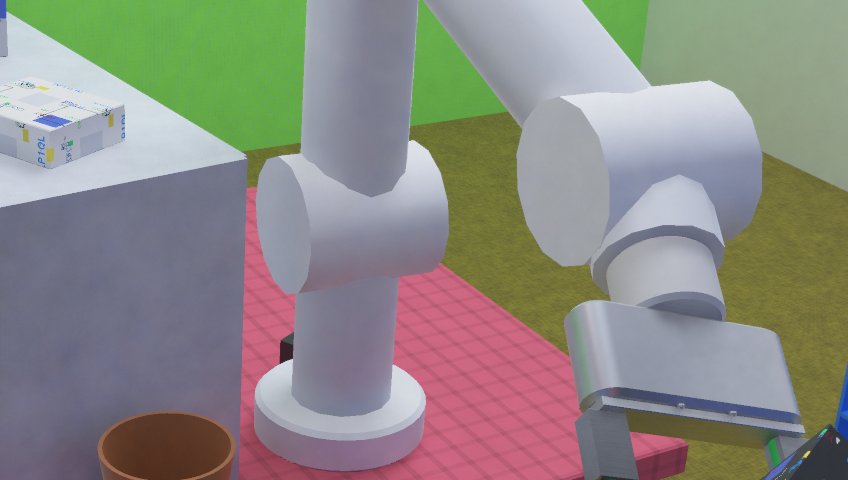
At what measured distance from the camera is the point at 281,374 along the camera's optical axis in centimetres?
124.8

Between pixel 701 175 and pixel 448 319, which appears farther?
pixel 448 319

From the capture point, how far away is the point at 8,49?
4.074 ft

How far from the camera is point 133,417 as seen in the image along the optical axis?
1.059 meters

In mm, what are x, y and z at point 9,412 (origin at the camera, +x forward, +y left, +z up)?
(1013, 272, -113)

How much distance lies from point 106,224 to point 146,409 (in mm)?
151

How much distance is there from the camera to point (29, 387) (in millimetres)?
1016

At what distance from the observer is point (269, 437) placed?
1.197m

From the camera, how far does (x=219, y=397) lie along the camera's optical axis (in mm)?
1122

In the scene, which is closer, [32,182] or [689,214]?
[689,214]

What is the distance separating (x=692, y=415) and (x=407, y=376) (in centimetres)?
44.7

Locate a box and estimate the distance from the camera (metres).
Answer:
(56, 122), 1.019 metres

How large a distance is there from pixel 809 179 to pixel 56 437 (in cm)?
340.0

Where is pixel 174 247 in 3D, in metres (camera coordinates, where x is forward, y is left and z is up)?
(1.048, 0.169, -0.005)

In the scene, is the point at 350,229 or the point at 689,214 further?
the point at 350,229

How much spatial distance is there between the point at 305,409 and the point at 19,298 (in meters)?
0.287

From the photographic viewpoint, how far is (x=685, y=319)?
34.49 inches

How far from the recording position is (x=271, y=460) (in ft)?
3.918
